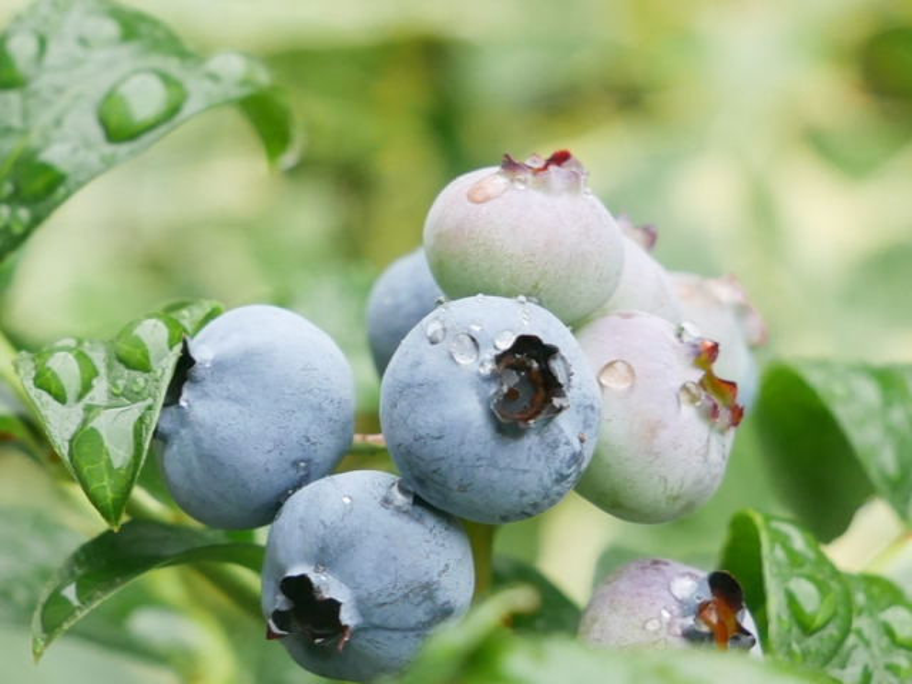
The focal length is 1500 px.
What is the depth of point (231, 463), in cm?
10.3
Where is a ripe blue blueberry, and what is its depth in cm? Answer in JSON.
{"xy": [489, 409], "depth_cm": 9.6}
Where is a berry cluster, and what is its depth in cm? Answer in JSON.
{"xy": [470, 421], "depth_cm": 9.7}
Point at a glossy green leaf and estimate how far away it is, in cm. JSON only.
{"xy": [126, 566], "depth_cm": 11.0}
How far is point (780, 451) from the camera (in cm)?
14.9
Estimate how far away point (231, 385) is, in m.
0.10
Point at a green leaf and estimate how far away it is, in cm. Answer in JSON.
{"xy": [110, 399], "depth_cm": 10.5}
